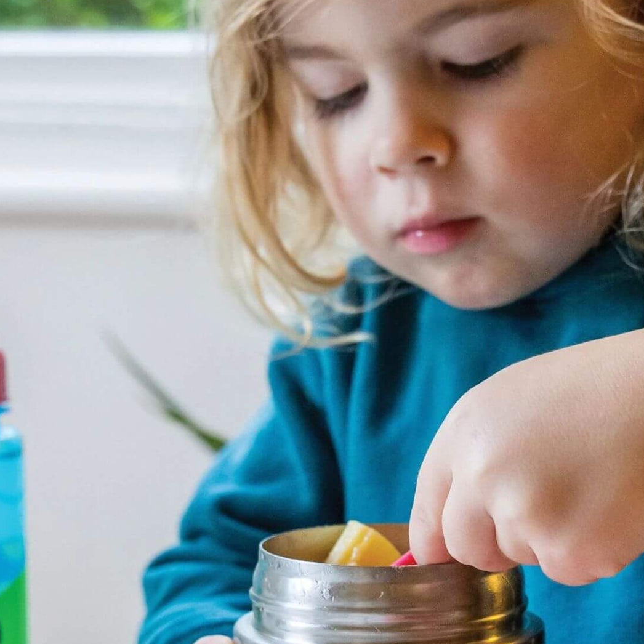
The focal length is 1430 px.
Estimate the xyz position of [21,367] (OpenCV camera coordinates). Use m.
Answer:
(-0.31, 0.05, 1.49)

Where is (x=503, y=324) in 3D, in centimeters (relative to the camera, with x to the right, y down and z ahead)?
(10, 0, 83)

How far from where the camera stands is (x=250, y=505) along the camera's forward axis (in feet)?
2.80

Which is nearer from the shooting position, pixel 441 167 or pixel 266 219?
pixel 441 167

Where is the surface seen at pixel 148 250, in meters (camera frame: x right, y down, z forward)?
(-0.18, -0.07, 1.45)

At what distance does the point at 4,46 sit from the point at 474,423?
127cm

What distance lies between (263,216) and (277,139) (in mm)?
56

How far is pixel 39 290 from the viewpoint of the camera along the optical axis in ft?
4.82

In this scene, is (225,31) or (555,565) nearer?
(555,565)

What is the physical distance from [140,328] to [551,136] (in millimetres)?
825

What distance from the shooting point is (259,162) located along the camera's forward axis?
3.02 ft

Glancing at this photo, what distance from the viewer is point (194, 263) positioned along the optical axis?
144cm

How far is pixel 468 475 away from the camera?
0.48 metres

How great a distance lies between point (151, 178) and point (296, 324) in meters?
0.56

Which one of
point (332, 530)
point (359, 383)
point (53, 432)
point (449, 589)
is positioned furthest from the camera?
point (53, 432)

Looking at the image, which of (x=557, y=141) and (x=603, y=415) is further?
(x=557, y=141)

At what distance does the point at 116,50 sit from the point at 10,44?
139 mm

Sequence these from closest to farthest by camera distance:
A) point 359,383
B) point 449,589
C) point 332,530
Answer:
1. point 449,589
2. point 332,530
3. point 359,383

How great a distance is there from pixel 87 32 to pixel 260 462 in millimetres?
914

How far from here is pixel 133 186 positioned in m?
1.43

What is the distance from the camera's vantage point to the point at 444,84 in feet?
2.26

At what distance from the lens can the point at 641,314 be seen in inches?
30.3

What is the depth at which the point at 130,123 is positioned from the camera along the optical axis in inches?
59.8
